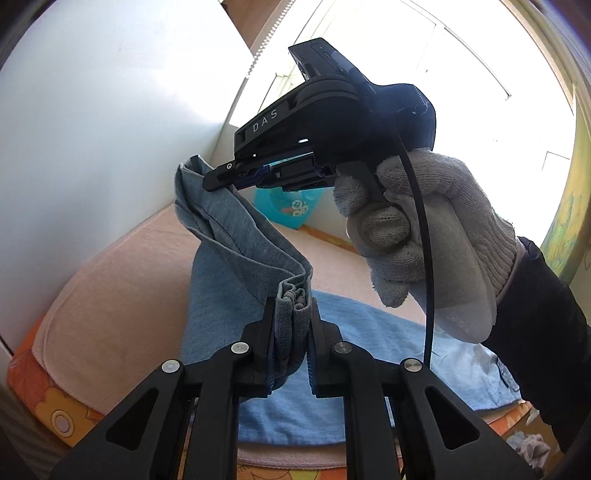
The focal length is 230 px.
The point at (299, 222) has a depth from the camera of 22 inches.
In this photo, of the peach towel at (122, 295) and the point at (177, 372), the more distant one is the peach towel at (122, 295).
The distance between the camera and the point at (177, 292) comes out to 10 inches.
